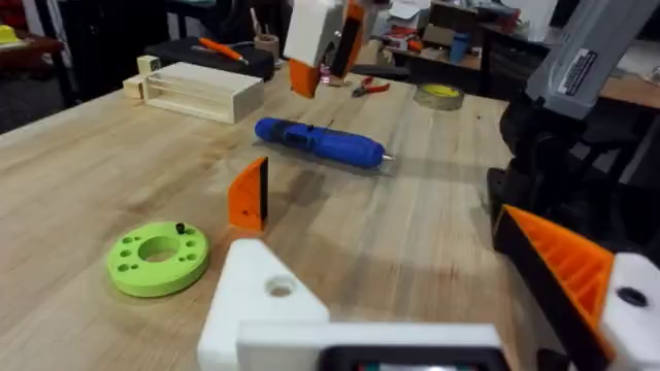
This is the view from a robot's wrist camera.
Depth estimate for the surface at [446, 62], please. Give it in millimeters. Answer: 1805 mm.
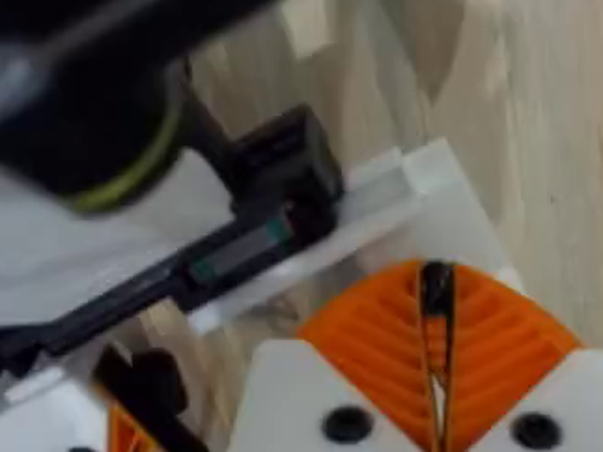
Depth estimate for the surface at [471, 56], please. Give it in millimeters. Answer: 344 mm.
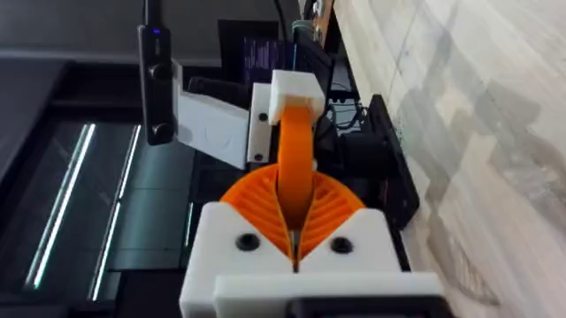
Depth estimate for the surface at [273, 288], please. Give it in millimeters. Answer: 82 mm.
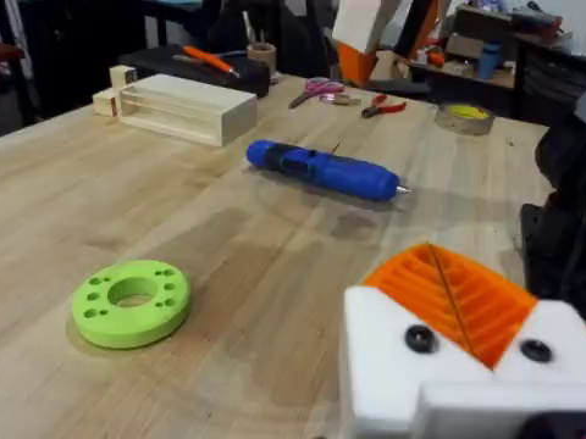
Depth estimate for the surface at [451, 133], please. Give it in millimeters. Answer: 785 mm.
